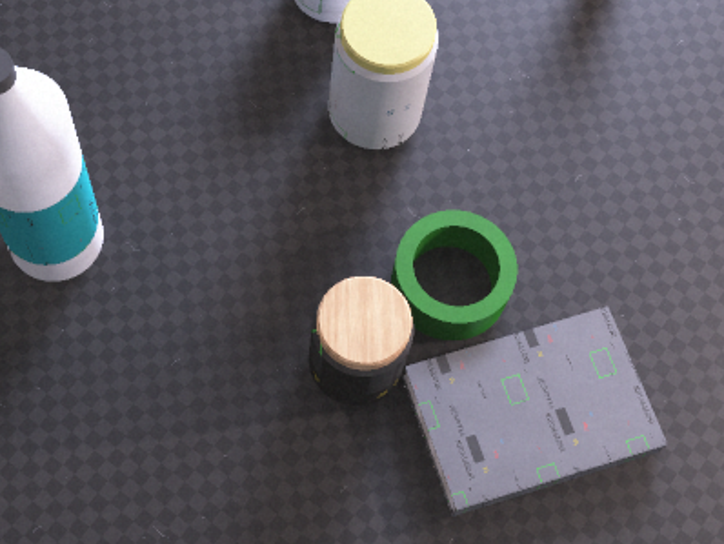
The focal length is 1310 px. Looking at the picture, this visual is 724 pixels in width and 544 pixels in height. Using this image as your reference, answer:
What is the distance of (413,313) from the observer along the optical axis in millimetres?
1159

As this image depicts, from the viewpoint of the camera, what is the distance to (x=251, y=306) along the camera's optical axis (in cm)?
118.2

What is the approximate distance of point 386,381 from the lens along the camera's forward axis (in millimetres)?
1101

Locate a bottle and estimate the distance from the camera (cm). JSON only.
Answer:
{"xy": [30, 166], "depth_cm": 96.4}

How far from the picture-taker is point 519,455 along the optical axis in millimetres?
1119

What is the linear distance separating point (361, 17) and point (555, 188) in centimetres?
26.0

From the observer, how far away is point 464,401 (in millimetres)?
1133

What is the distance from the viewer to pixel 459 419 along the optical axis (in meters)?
1.127

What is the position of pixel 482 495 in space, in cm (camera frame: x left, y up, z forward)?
(-10.0, -18.6, 110.5)

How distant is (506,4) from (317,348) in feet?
1.465

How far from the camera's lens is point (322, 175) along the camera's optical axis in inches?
48.60

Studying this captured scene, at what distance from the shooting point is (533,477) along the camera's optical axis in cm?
111.3

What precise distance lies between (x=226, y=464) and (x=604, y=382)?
1.091 feet

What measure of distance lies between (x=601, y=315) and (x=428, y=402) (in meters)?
0.174

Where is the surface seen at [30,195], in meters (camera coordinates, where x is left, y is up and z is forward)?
(0.259, 0.059, 1.007)

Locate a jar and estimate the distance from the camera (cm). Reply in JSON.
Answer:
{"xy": [361, 341], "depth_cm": 105.7}
